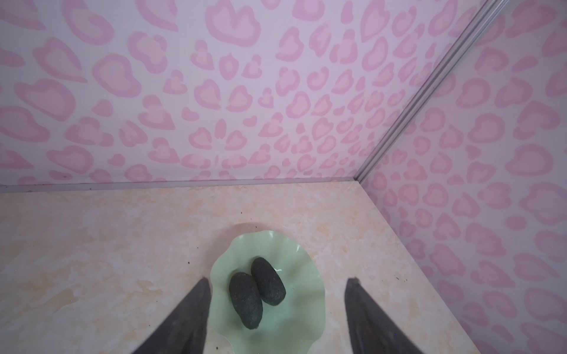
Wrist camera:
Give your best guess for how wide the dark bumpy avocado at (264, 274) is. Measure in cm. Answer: 4.6 centimetres.
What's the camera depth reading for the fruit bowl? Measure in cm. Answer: 37.9 centimetres.
